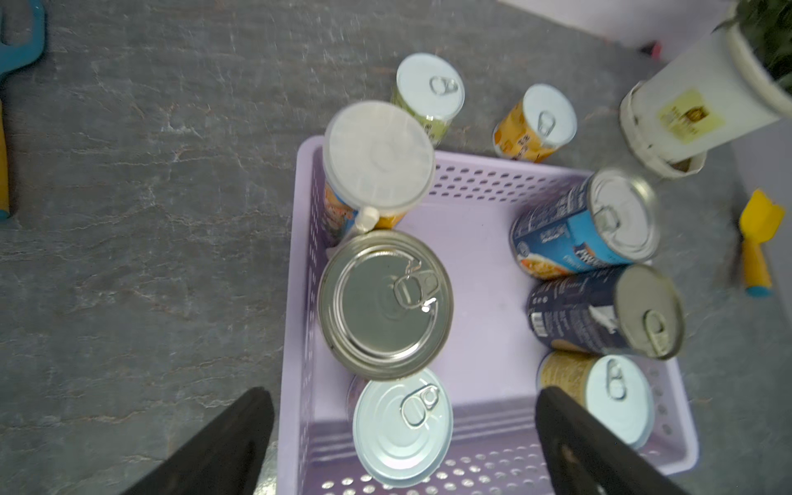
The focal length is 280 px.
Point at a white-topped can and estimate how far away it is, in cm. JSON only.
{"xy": [403, 428], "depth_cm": 20.2}
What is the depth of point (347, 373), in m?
0.256
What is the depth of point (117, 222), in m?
0.239
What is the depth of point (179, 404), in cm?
22.0
